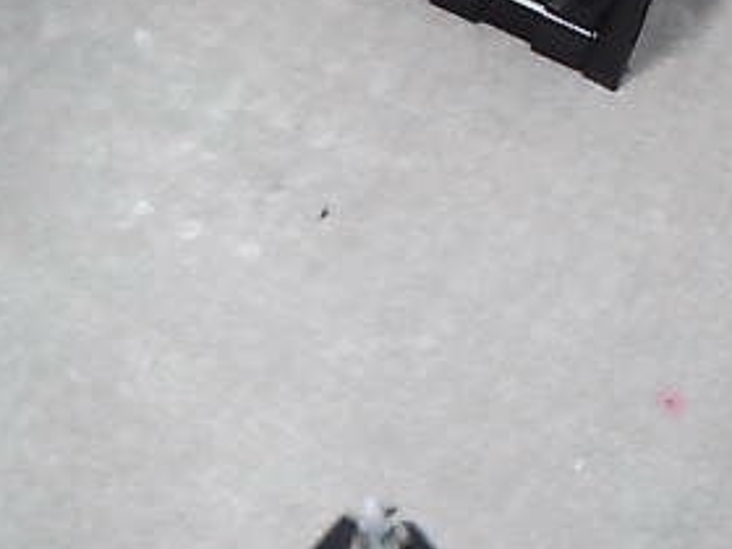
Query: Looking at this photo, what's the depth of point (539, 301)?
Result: Approximately 474 mm.
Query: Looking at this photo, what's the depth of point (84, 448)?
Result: Approximately 452 mm.
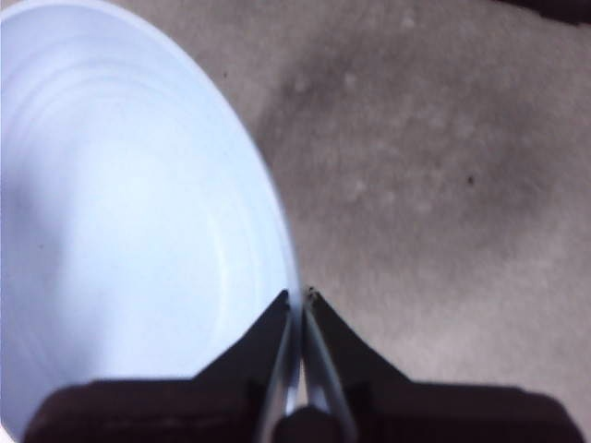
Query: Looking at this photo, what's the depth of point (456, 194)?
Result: Approximately 285 mm.
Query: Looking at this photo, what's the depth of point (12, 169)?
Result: Approximately 202 mm.
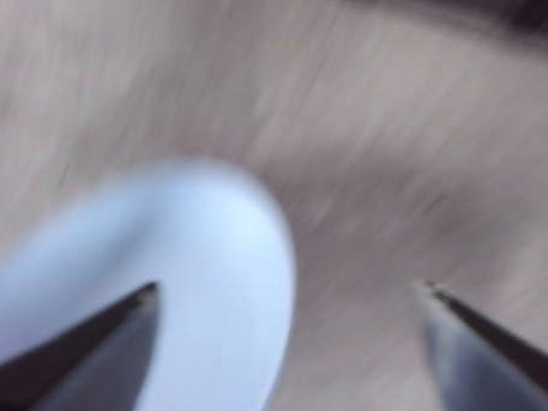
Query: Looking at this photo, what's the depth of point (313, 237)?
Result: Approximately 373 mm.
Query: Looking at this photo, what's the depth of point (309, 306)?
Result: Approximately 368 mm.
